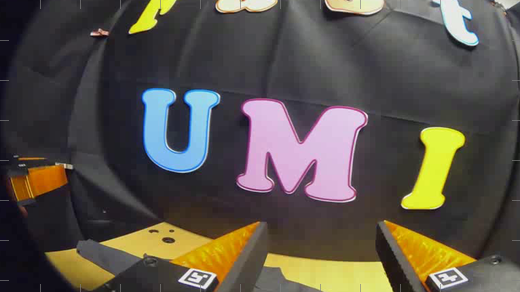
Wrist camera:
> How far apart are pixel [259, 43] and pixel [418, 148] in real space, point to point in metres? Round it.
0.62 metres.
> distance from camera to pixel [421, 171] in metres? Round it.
0.52 metres.
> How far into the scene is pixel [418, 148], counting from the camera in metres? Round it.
0.52 metres.
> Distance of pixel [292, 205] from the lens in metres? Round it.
0.66 metres.
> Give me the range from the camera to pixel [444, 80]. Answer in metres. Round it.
0.46 metres.
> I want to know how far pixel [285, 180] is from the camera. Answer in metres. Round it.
0.64 metres.
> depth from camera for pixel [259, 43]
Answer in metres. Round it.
0.62 metres.
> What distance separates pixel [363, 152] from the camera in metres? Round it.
0.57 metres.
